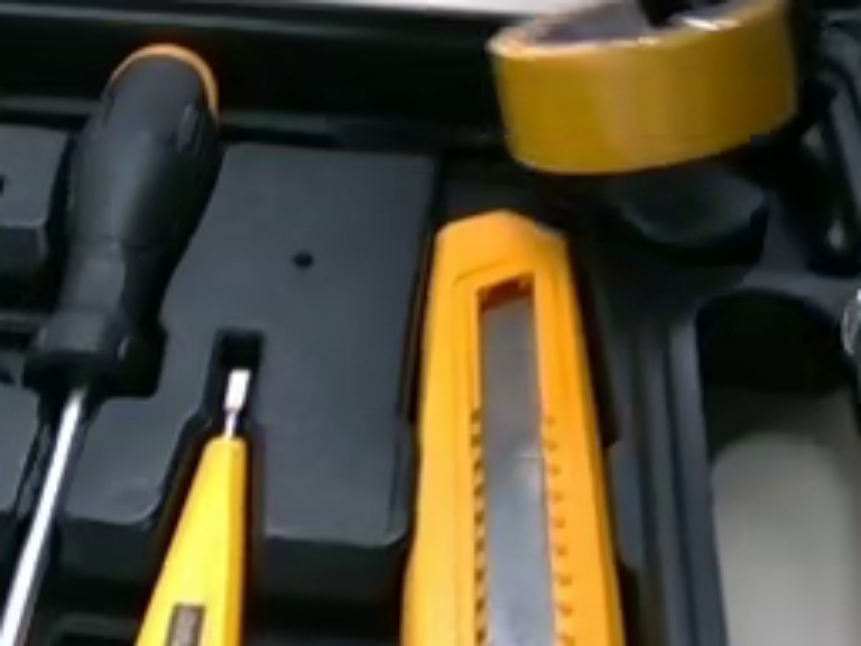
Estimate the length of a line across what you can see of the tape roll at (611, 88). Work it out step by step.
Physical size ≈ 4.8 cm
Endpoints: (503, 104), (796, 62)
Size in pixels = √((796 - 503)² + (104 - 62)²) = 296 px
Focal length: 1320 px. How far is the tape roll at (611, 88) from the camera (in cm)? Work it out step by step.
Distance = focal length × physical size / size in pixels = 1320 × 4.8 / 296 = 21.4 cm
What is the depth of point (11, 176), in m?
0.241
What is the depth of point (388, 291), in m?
0.225
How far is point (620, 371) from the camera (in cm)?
21.3
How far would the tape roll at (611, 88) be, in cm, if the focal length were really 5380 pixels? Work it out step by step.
Distance = focal length × physical size / size in pixels = 5380 × 4.8 / 296 = 87.2 cm
